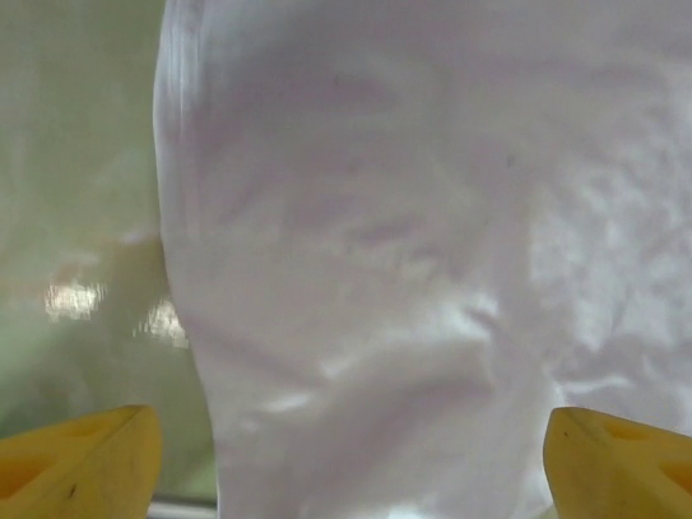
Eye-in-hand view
The distance from the camera to the spot at [526, 154] comes out to 19.7 cm.
The distance from the camera to the spot at [149, 260] comes out to 17.6 cm.
The distance from the camera to the spot at [117, 167] comes out to 16.6 cm.
The distance from the camera to the spot at [124, 505] comes out to 8.3 cm.
The distance from the camera to the spot at [3, 270] comes out to 16.6 cm.
